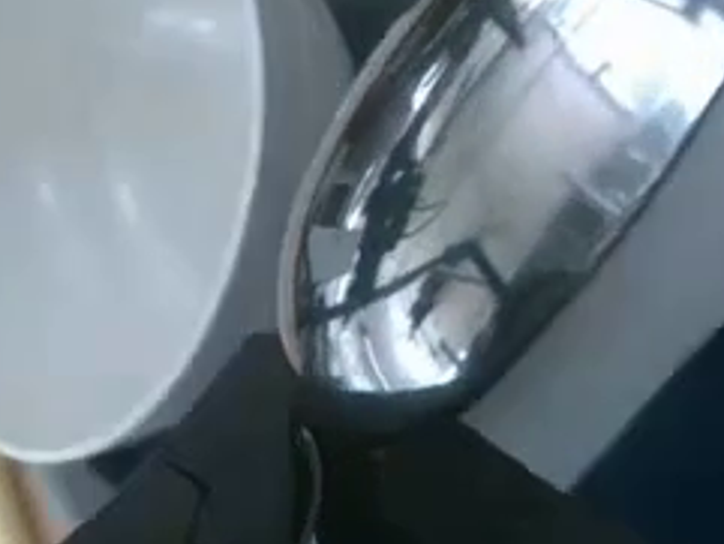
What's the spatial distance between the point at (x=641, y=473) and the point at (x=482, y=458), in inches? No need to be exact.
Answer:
Somewhere around 5 inches.
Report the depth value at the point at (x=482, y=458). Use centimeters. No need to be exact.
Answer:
Estimated at 8 centimeters.
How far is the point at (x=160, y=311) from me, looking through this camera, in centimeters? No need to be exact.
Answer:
I'd say 26 centimeters.
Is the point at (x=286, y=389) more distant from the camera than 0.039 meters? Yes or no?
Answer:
Yes
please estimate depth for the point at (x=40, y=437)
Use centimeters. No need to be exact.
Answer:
The depth is 22 centimeters.
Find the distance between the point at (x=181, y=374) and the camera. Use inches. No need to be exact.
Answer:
Looks like 7 inches.
